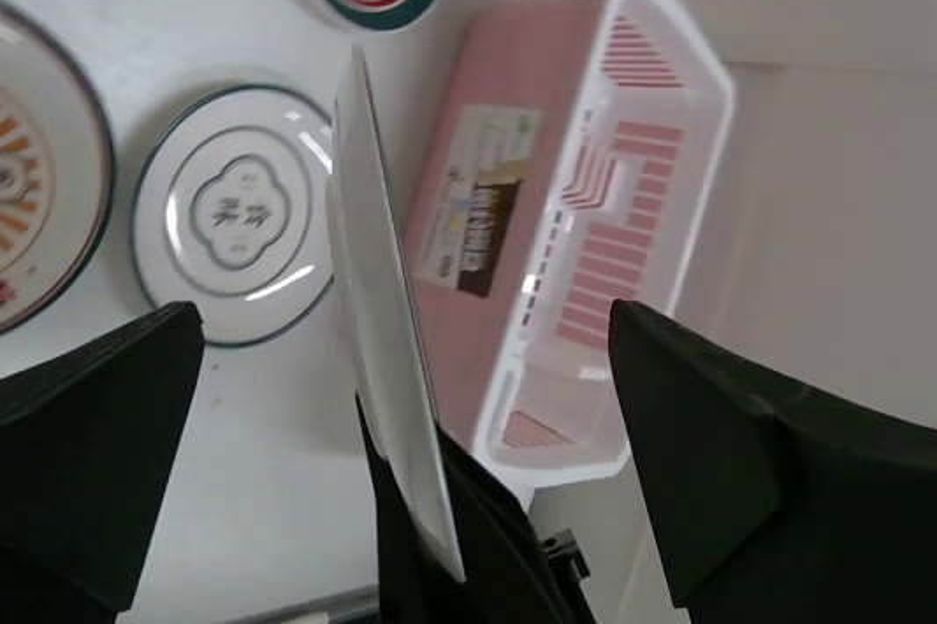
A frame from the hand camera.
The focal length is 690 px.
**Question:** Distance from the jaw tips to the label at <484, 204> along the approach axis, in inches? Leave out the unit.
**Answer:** 11

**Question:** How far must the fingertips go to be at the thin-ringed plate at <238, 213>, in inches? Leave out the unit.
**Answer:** 13

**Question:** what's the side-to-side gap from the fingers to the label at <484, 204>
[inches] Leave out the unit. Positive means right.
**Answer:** +2

